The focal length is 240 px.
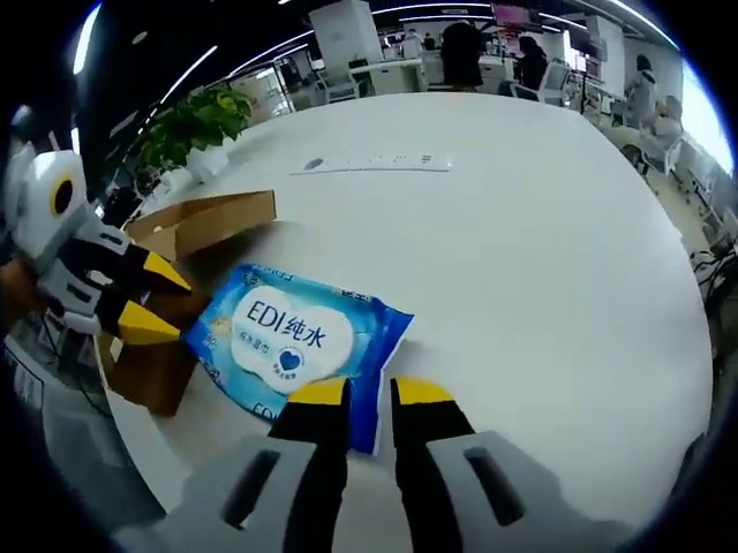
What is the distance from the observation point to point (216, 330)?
7.11 inches

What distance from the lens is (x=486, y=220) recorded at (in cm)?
23.9

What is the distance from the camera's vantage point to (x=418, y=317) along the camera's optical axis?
19.1 cm

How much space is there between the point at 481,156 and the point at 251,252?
37.1cm

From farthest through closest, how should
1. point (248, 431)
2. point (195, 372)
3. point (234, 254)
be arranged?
point (234, 254)
point (195, 372)
point (248, 431)

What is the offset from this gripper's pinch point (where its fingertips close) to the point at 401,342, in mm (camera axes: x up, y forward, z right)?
(1, 53, 13)

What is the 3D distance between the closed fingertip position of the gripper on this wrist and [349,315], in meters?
0.056

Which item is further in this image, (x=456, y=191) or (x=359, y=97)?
(x=359, y=97)

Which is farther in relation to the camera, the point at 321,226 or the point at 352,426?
the point at 321,226

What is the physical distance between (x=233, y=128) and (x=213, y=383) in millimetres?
668

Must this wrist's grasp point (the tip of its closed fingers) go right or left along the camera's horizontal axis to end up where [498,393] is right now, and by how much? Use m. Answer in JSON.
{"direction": "right", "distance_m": 0.079}

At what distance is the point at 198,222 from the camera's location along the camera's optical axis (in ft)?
0.626

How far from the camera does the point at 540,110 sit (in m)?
0.463

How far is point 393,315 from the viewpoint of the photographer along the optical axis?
0.524 ft

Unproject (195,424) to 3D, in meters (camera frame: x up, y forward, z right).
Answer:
(-0.154, 0.160, -0.175)

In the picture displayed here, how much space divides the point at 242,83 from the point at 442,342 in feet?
24.032

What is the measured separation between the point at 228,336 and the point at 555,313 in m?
0.276

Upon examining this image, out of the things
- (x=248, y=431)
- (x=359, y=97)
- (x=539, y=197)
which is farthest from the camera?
(x=359, y=97)

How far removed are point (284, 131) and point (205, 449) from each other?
863mm

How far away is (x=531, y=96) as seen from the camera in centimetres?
137.4

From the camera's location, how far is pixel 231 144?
896 millimetres

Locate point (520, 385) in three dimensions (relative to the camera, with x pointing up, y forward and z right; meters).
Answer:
(-0.081, 0.135, 0.108)

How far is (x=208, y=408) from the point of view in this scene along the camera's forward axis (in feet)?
0.560

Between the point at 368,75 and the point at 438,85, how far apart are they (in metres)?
0.972

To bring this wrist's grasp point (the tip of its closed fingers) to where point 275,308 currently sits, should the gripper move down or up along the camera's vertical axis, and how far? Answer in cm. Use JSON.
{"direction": "up", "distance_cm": 2.6}

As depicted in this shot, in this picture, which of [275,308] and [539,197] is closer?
[275,308]

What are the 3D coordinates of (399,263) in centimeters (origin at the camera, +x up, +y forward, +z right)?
(0.8, 22.9, 2.8)
